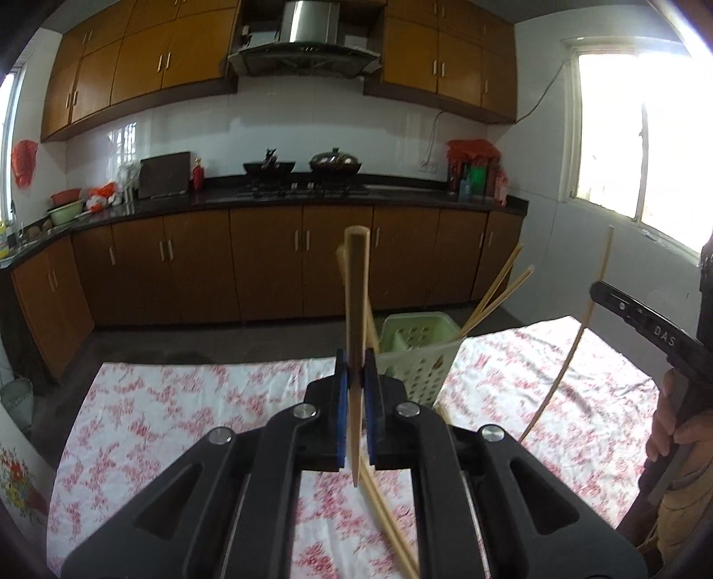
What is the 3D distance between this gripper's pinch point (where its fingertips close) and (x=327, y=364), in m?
0.344

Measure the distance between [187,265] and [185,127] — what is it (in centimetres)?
103.6

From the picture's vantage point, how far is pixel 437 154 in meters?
1.910

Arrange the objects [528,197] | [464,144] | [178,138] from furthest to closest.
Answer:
1. [464,144]
2. [528,197]
3. [178,138]

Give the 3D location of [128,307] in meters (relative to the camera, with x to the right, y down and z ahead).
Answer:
(-1.395, 0.101, 1.255)

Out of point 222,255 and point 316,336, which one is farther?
point 316,336

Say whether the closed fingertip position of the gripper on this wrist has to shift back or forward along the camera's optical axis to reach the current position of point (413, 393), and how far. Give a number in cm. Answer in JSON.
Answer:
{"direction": "forward", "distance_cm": 20.8}

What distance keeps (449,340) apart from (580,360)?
0.476 m

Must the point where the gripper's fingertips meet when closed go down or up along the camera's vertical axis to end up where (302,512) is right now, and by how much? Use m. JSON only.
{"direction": "down", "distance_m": 0.211}

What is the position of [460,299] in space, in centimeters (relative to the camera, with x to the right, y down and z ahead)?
(75.8, 6.0, 185.7)

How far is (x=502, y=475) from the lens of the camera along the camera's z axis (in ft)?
0.152

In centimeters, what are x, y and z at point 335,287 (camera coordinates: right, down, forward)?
(-11.2, -1.8, 157.0)

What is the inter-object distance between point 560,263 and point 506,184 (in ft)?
2.187

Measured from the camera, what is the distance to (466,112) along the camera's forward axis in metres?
1.638

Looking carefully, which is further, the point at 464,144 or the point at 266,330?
the point at 464,144

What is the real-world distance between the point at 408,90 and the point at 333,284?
1.330m

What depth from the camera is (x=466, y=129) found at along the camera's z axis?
73.18 inches

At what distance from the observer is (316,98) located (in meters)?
1.529

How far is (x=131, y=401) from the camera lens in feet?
1.001

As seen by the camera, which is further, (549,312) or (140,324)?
(549,312)

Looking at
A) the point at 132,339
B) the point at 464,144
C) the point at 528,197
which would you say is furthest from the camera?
the point at 464,144

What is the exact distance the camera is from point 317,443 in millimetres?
67

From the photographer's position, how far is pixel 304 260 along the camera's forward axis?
1447 millimetres

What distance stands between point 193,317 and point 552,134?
2.596m

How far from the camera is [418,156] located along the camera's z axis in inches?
74.23

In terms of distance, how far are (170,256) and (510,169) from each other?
7.852 feet

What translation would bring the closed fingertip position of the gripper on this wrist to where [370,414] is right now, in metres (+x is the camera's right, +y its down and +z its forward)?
(0.005, 0.004, -0.052)
